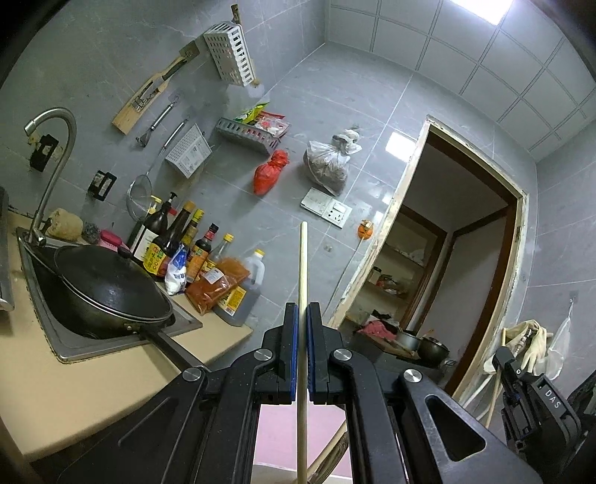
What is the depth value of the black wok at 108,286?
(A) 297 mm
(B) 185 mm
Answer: (A) 297 mm
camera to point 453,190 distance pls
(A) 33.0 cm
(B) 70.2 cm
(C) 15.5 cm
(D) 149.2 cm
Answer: (D) 149.2 cm
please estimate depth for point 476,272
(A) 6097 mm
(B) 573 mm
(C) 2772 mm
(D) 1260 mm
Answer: (D) 1260 mm
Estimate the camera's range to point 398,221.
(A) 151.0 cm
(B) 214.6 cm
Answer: (B) 214.6 cm
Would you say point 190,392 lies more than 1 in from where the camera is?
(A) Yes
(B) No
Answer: (A) Yes
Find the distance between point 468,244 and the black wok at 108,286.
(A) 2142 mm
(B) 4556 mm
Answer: (A) 2142 mm
